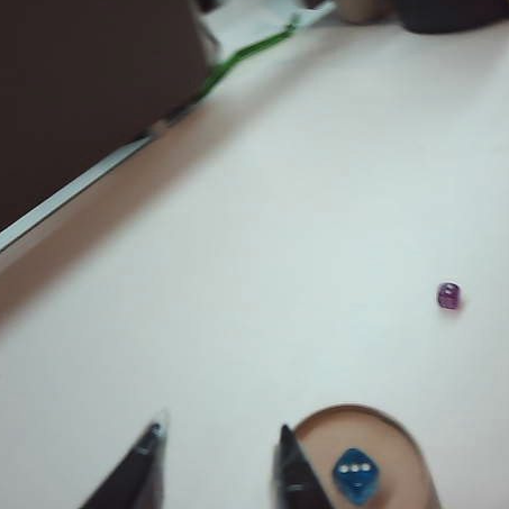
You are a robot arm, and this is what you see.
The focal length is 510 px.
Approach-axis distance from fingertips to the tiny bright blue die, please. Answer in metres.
0.042 m
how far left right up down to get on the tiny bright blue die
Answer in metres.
0.036 m right; 0.066 m down
